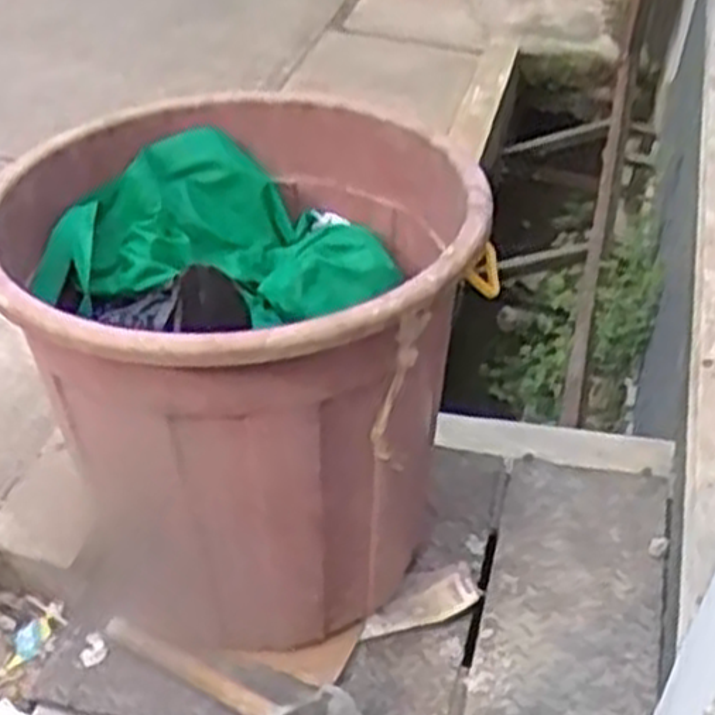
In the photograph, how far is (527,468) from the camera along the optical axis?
1.351 meters

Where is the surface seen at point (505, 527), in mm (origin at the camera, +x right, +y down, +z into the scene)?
(177, 205, 1317)

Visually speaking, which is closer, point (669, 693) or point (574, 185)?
point (669, 693)

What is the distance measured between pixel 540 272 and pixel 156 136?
1.519 m

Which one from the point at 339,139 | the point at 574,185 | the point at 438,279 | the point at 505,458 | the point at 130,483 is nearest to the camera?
the point at 438,279

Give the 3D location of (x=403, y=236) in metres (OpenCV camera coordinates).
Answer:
(0.048, -0.127, 1.174)

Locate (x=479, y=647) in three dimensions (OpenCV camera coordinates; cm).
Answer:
(13.0, 31.0, 116.1)

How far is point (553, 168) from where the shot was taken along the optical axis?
112.93 inches

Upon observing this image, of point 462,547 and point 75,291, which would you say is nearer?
point 75,291

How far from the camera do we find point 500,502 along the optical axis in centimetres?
134.5

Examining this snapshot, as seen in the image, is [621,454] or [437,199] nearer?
[437,199]

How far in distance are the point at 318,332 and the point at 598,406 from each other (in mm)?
1371

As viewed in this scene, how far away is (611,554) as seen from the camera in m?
1.244

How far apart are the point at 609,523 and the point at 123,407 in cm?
59.3

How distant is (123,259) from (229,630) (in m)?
0.412

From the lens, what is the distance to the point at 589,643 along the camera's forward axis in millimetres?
1161

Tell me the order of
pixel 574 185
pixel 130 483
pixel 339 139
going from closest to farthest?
pixel 130 483, pixel 339 139, pixel 574 185

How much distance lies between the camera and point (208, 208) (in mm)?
1160

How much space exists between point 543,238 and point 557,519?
165.7 centimetres

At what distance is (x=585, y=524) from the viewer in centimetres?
126.5

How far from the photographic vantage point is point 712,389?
4.090 ft

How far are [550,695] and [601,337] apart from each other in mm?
1041

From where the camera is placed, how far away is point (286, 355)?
0.871 m
